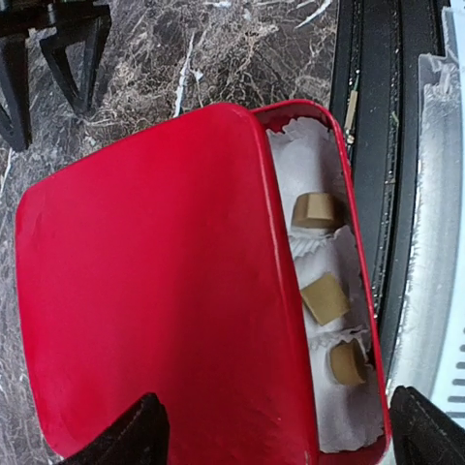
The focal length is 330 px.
> Which one, up or down in the camera frame, makes the tool point straight at the red lid seen at (155, 268)? Reply in plain English.
To aim directly at the red lid seen at (155, 268), the end effector must shift, in its own camera frame, up.
> Estimate how much forward motion is left before the fingertips come level with the tan chocolate seen at (325, 299). Reply in plain English.
The axial distance from the jaws to the tan chocolate seen at (325, 299) is 0.08 m.
> From the wrist camera view, is the tan chocolate seen at (325, 299) on the gripper's left side? Reply YES or NO.
NO
> The red lid seen at (155, 268), left of the hand or right of it? Reply in plain English.
Relative to the gripper, the red lid seen at (155, 268) is on the left.
